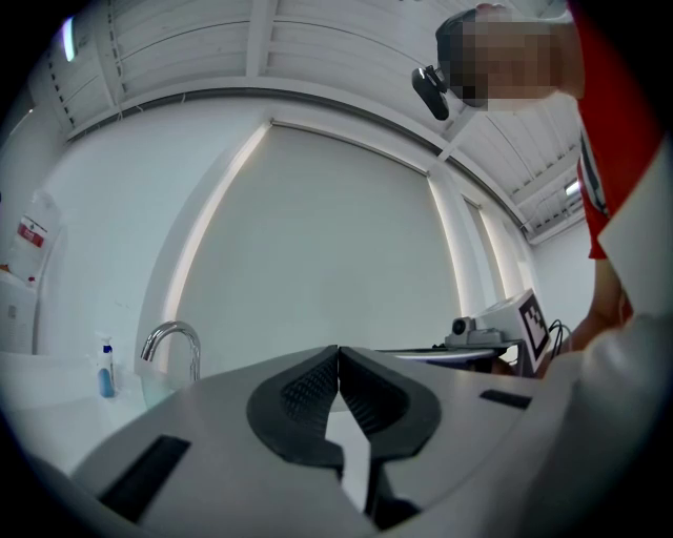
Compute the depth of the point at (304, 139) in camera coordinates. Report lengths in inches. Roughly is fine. 40 inches
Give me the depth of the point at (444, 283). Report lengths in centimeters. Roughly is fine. 91 centimeters
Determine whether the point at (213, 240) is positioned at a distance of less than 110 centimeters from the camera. yes
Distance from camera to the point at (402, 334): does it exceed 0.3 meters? yes
